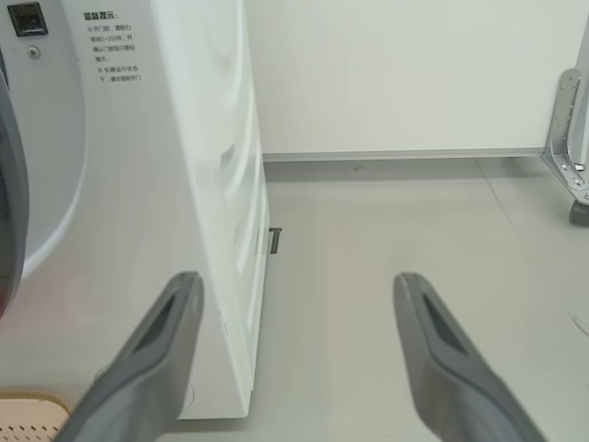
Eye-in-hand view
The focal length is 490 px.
If you measured straight from the white wheeled partition at column 428, row 14 to the spot at column 28, row 316 with a ruler, what would you get?
768 millimeters
Compared with the washing machine at column 140, row 133, is the white wheeled partition at column 428, row 14 closer to the camera? True or false?
False
Estimate, in the real 3D scene, the distance from the washing machine at column 140, row 133 to the spot at column 448, row 261.
618 millimeters
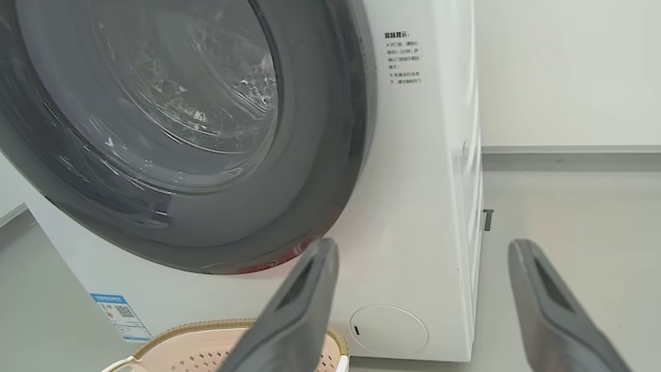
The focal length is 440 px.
If you measured straight from the spot at column 499, row 353 to the spot at column 629, row 272 with a ruler, what would you get?
302 millimeters
Compared with the spot at column 580, row 116, is the white washing machine at column 422, row 186 closer to the camera? True or false?
True
Estimate, in the real 3D scene, the distance from the white washing machine at column 422, row 186 to the spot at column 256, row 59.
210 millimeters
